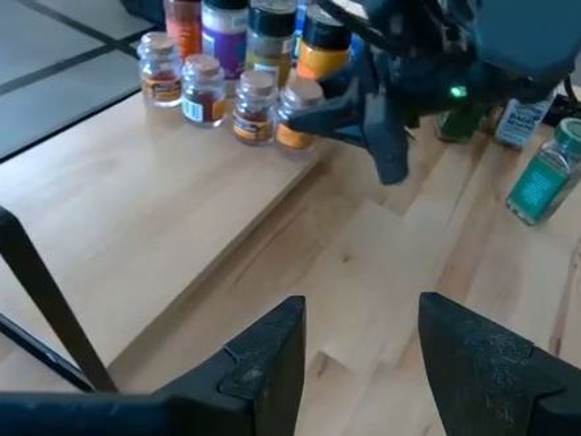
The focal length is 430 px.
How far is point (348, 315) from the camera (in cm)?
35.2
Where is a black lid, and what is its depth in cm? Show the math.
Pixel: (270, 20)
Endpoints: (249, 20), (294, 20)
Size in the image = 294 - 249 = 45 px
Actual size: about 4.0 cm
Depth = focal length * actual size / size in the image = 430 * 4.0 / 45 = 38.2 cm
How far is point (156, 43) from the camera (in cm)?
38.7
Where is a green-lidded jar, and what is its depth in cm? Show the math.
Pixel: (561, 159)
Endpoints: (535, 155), (575, 185)
Size in the image = sqrt((575 - 535)^2 + (185 - 155)^2) = 50 px
Actual size: about 4.9 cm
Depth = focal length * actual size / size in the image = 430 * 4.9 / 50 = 42.1 cm
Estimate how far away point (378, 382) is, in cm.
31.7
